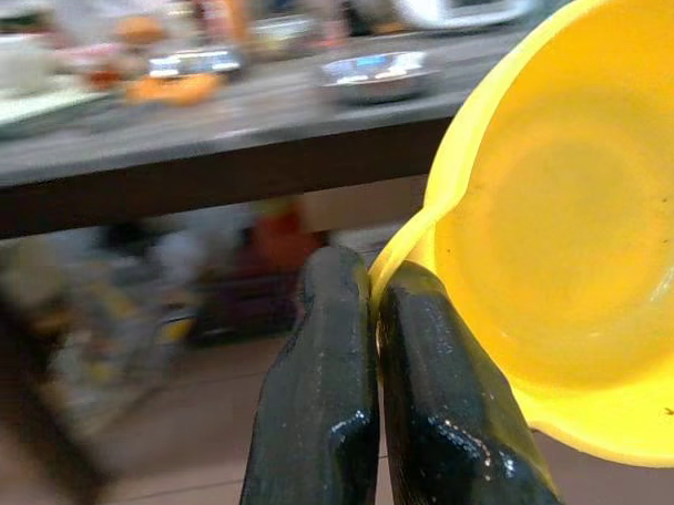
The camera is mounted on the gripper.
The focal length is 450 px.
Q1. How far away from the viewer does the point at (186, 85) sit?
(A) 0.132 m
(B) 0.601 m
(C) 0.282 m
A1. B

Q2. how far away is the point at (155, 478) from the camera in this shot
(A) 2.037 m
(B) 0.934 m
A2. B

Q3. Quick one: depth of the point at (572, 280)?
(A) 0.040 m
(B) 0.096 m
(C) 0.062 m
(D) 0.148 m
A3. D

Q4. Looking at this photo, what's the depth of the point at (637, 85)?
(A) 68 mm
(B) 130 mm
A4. B

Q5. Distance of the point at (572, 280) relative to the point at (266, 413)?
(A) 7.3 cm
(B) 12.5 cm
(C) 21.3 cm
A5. B

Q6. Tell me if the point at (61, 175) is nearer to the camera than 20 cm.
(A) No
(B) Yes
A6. A

